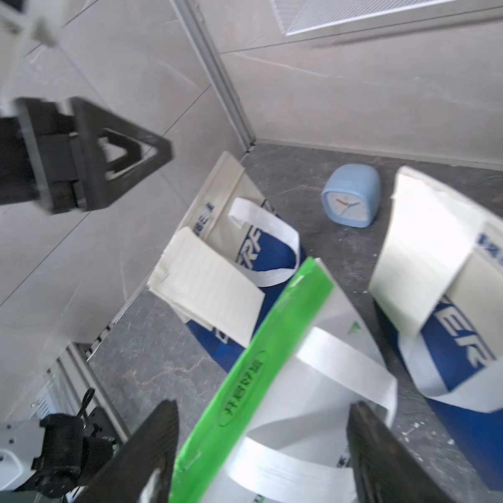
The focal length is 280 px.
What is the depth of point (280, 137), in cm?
83.1
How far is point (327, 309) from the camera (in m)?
0.221
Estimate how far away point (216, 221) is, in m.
0.336
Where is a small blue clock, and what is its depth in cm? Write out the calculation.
Pixel: (352, 193)
Edges: (344, 224), (357, 164)
Apparent size = √((357 - 344)² + (224 - 164)²) = 61 px
Physical size ≈ 10.6 cm
Distance from the camera = focal length · physical size / apparent size = 280 · 10.6 / 61 = 48.7 cm
